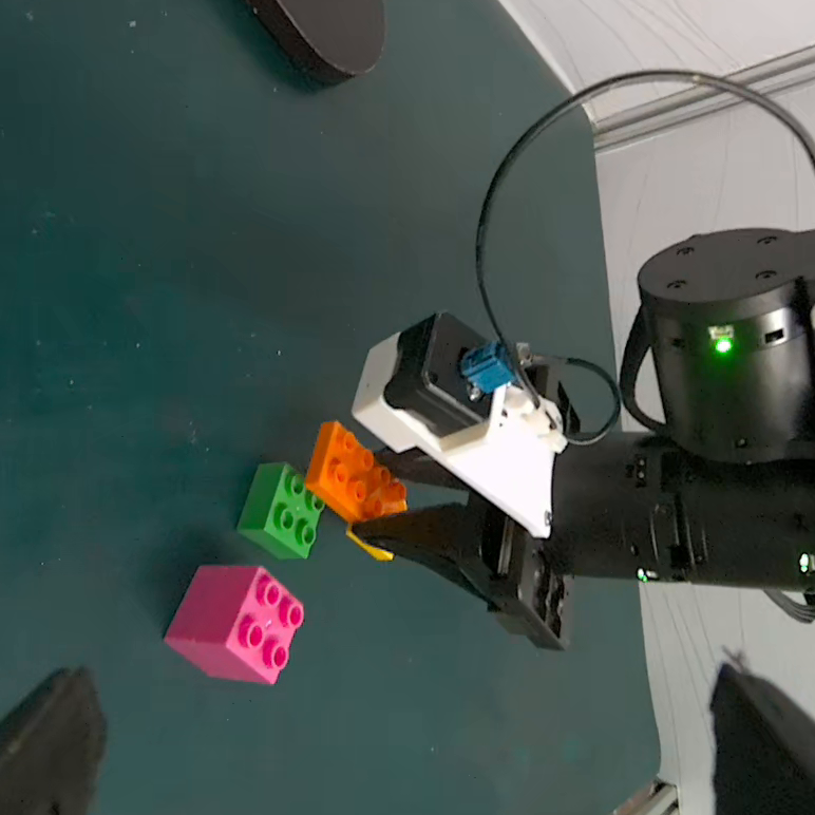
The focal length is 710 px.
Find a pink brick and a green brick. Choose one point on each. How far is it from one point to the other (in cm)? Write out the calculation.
Pink brick: pixel (235, 624), depth ≈ 26.9 cm
Green brick: pixel (285, 513), depth ≈ 32.0 cm
Difference across the image ≈ 2.7 cm
Depth difference = 32.0 - 26.9 = 5.1 cm
Distance = √(difference across the image² + depth difference²) = √(2.7² + 5.1²) = 5.8 cm
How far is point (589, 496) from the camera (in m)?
0.270
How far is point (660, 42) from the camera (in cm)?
79.8
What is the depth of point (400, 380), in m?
0.234
